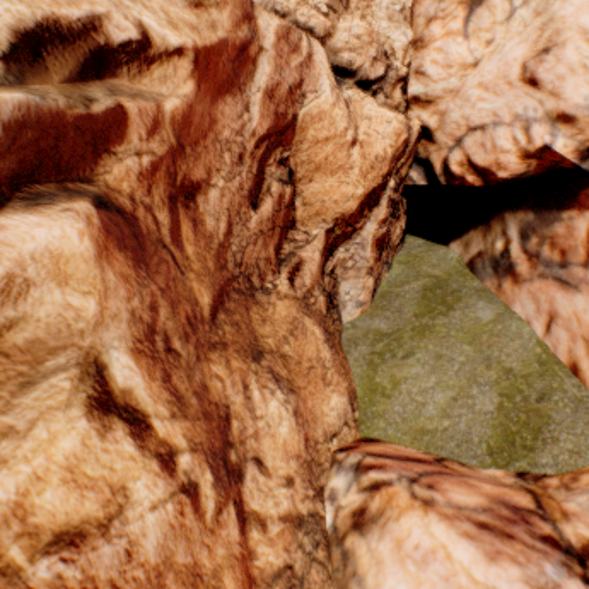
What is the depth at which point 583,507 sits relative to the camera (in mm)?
9696

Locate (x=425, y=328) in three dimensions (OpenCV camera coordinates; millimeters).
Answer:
(3452, 791, 14362)

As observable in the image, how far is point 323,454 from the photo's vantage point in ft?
34.7

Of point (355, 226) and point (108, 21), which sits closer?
point (108, 21)

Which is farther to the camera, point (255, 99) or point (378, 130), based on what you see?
point (378, 130)

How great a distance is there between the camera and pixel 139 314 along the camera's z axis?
5861mm

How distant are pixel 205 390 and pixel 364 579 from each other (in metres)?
3.97

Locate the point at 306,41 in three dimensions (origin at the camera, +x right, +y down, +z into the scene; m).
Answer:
(0.24, -4.96, 10.01)

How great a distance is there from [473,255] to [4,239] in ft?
45.7

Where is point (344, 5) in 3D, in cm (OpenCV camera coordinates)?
(129, -750, 1306)

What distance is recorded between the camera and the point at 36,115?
15.6 ft

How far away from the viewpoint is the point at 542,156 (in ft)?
39.3

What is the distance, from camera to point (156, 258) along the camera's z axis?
658 cm

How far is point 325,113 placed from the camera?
1082 cm

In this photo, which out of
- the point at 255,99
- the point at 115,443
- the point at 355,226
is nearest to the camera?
the point at 115,443

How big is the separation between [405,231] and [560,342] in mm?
6644

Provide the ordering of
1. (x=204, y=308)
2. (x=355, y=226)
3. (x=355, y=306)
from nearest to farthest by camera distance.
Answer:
1. (x=204, y=308)
2. (x=355, y=226)
3. (x=355, y=306)

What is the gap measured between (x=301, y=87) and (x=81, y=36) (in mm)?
5105

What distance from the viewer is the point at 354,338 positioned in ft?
47.4

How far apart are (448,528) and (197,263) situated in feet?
18.4

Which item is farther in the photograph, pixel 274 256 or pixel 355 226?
pixel 355 226

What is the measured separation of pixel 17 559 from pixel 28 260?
2115mm

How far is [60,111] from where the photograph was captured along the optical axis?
517 cm
